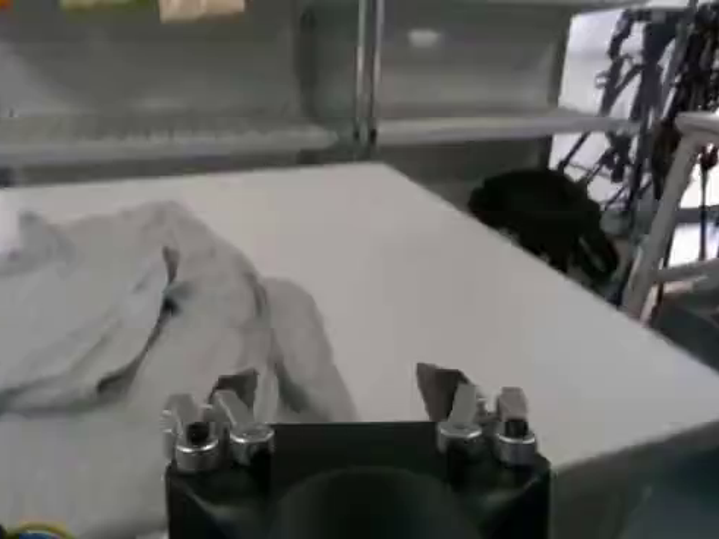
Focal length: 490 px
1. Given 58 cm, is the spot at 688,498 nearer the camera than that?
no
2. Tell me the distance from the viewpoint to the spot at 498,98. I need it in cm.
The camera is 183.2 cm from the spot at 498,98.
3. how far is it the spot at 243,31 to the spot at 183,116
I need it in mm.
About 316 mm.
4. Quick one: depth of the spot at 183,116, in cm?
It's 139.6 cm away.
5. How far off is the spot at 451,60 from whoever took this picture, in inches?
Around 67.5 in.
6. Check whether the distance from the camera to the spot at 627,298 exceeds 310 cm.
no
